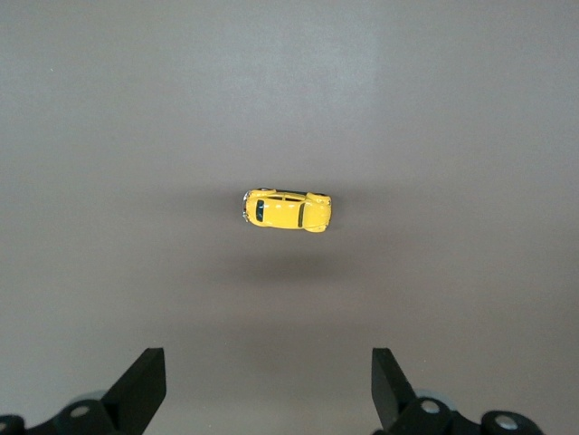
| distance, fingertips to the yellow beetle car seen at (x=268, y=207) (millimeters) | 264 |
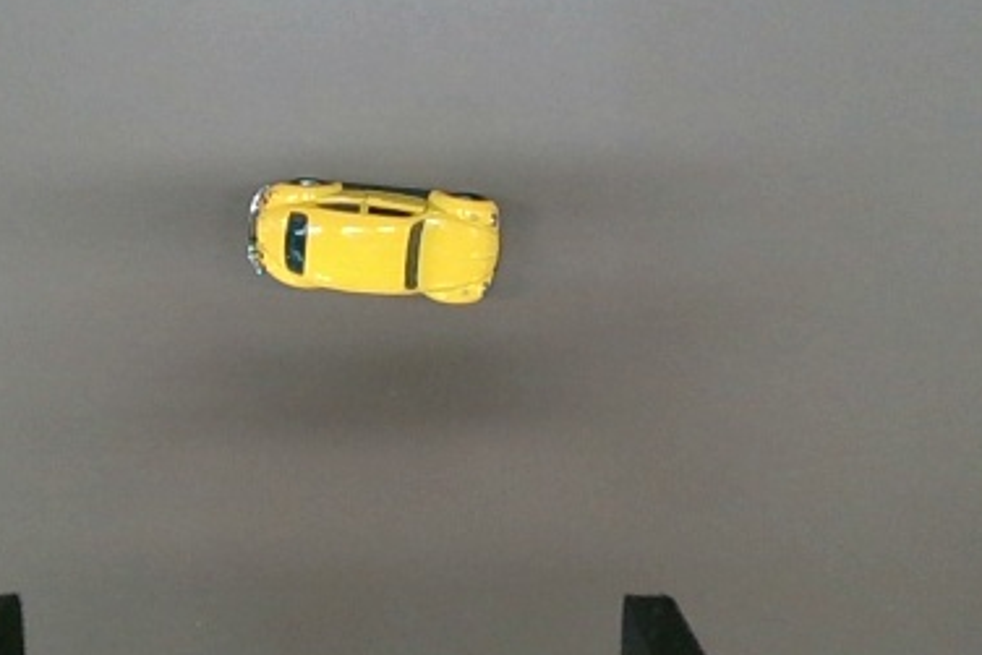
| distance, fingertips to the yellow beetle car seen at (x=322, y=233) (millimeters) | 265 |
